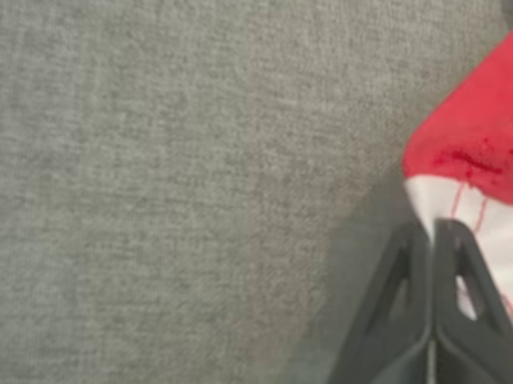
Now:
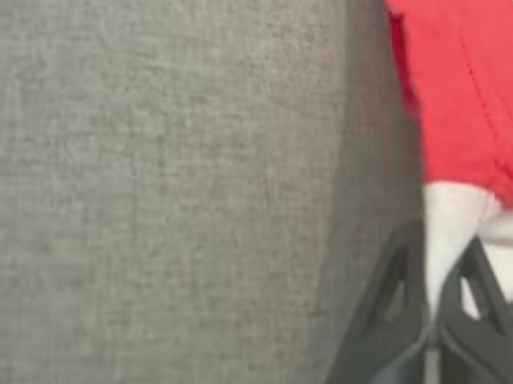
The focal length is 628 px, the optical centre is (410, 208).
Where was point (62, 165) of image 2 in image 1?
[199, 204]
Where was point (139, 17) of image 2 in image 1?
[270, 52]
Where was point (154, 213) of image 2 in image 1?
[278, 254]
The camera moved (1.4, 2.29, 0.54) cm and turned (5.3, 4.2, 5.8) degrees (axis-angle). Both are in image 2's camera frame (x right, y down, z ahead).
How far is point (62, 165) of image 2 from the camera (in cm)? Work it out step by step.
Match in image 1: (199, 204)
Lens distortion: small
With the camera's turn undone = (199, 204) rotated by (-5.3, -4.2, -5.8) degrees = (149, 287)
Parallax in y = 287 - 165 = 122 px
Pixels from centre = 287 - 208 = 79 px
Depth = (focal length × move down - pixels from centre × move ahead) / parallax = (628 × 2.29 - 79 × 0.54) / 122 = (1438.12 - 42.66) / 122 = 1395.46 / 122 = 11.4 cm
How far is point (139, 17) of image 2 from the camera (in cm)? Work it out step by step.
Match in image 1: (270, 52)
Lens distortion: small
With the camera's turn undone = (270, 52) rotated by (-5.3, -4.2, -5.8) degrees = (211, 127)
Parallax in y = 127 - 17 = 110 px
Pixels from centre = 127 - 208 = -81 px
Depth = (focal length × move down - pixels from centre × move ahead) / parallax = (628 × 2.29 - (-81) × 0.54) / 110 = (1438.12 - (-43.74)) / 110 = 1481.86 / 110 = 13.5 cm
